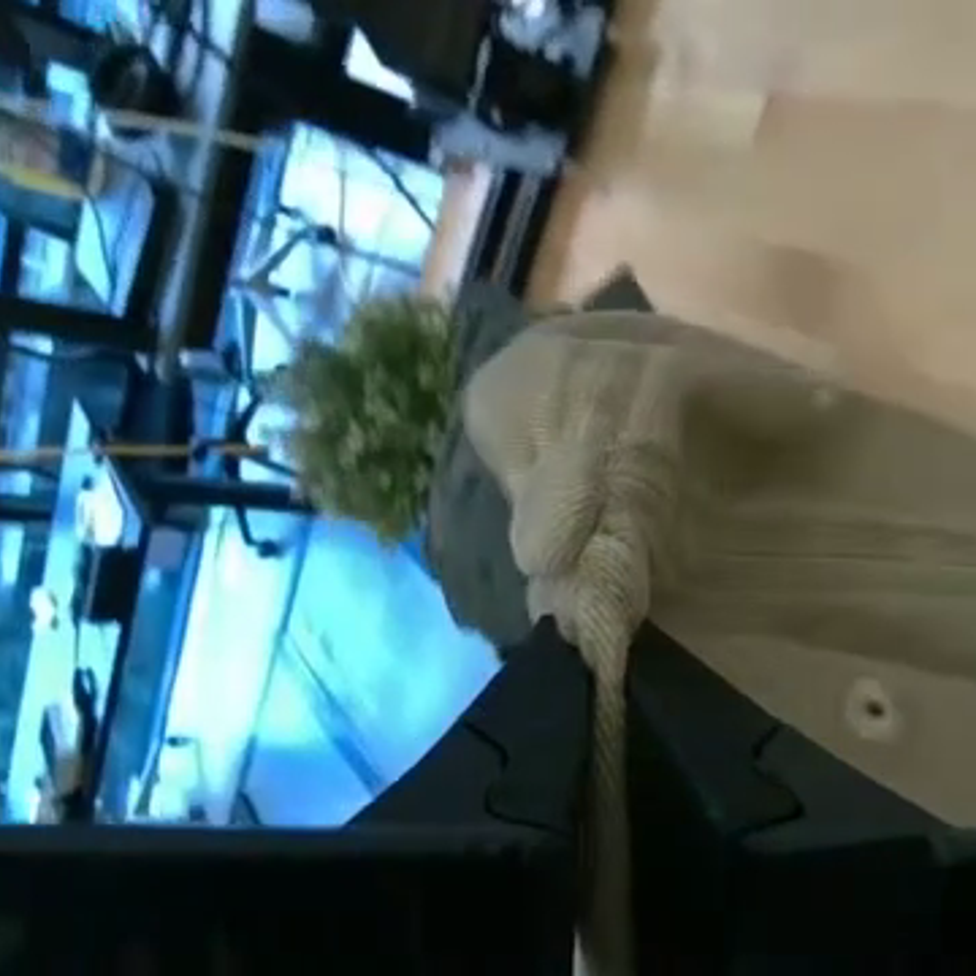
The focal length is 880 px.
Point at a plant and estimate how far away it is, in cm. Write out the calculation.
Location: (364, 391)
Opposite edges: (331, 511), (389, 300)
Span in pixels = √((389 − 331)² + (511 − 300)²) = 219 px
True span ≈ 15.8 cm
Depth = focal length × true span ÷ span in pixels = 880 × 15.8 ÷ 219 = 63.5 cm
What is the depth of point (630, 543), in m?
0.107
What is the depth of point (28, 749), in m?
2.369
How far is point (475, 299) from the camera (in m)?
0.551
